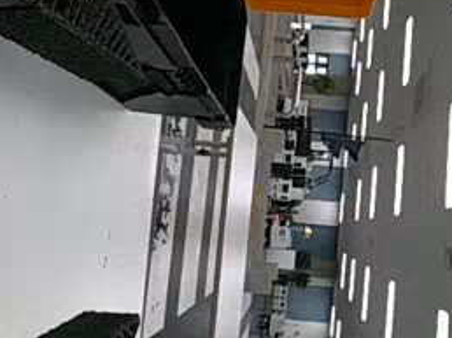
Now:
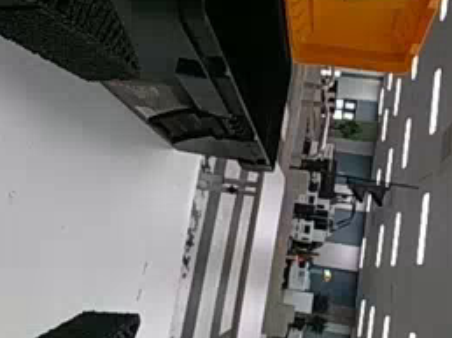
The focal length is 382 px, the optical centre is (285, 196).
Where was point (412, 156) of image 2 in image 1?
[386, 109]
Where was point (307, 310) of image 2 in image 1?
[290, 267]
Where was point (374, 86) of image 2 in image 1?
[346, 38]
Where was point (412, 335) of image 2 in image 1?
[391, 282]
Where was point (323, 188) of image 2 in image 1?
[299, 146]
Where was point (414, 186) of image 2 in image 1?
[389, 139]
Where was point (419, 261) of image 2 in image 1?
[396, 213]
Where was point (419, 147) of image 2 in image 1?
[393, 100]
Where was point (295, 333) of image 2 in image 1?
[280, 289]
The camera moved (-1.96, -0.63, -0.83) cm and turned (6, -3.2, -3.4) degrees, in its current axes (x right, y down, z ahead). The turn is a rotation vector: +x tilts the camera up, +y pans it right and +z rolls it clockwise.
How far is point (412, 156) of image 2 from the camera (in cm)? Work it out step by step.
Match in image 1: (386, 109)
Lens distortion: small
Without the rotation = (386, 109) rotated by (-6, 3.2, 3.4) degrees = (411, 156)
Parallax in x = 411 - 412 = -1 px, too small to triangulate
Estimated depth ≈ 843.5 cm
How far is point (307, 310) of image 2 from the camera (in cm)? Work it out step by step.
Match in image 1: (290, 267)
Lens distortion: small
Without the rotation = (290, 267) rotated by (-6, 3.2, 3.4) degrees = (306, 310)
Parallax in x = 306 - 307 = -1 px, too small to triangulate
Estimated depth ≈ 1107.2 cm
